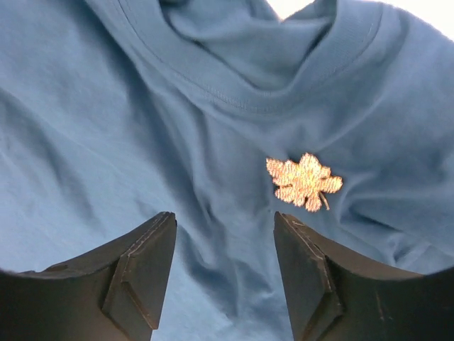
- The garment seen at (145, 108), the ribbed neckband: which is nearer to the fingertips? Reply in plain English.
- Relative to the fingertips, the closer of the garment and the ribbed neckband is the garment.
- Does the tiny gold-orange brooch lie on the left-hand or right-hand side of the gripper? Reply in plain English.
- With respect to the fingers, the tiny gold-orange brooch is located on the right.
- Along the approach vector, what's the offset from the TCP to the tiny gold-orange brooch (inches)? Reply in plain English.
- The remaining forward travel before the fingers are even with the tiny gold-orange brooch is 0.8 inches.
